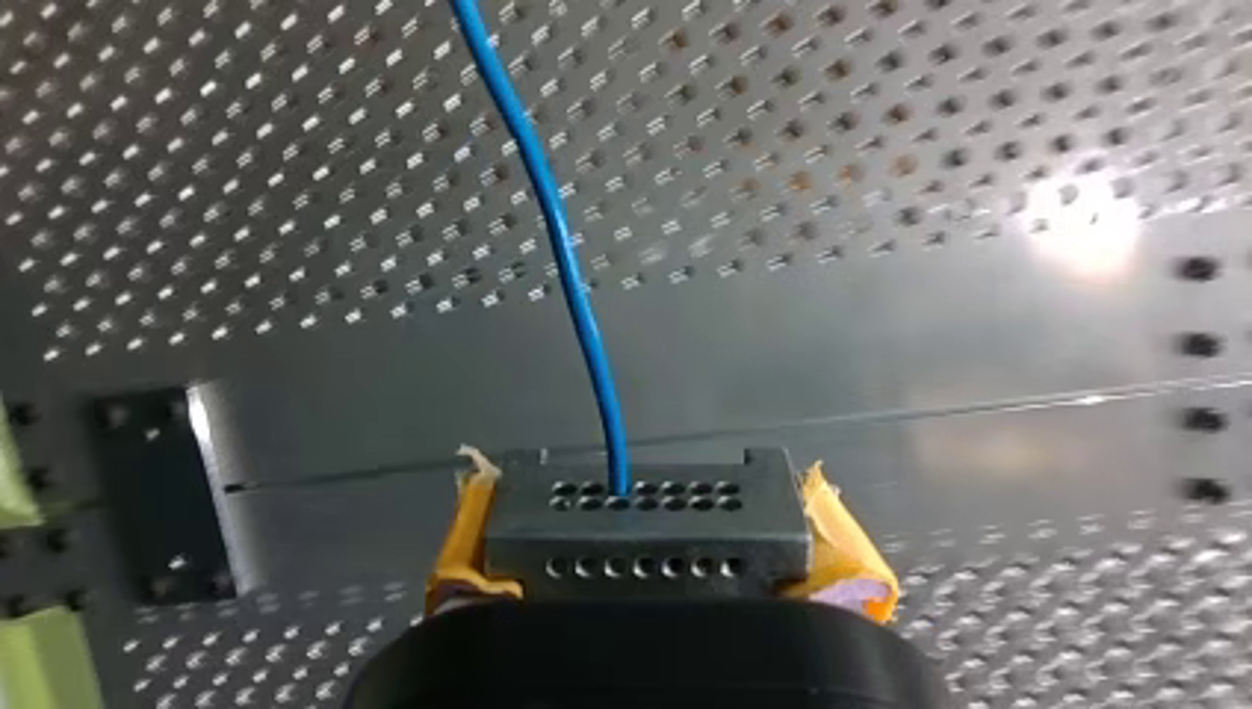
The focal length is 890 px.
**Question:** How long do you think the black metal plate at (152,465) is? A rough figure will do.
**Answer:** ~10 centimetres

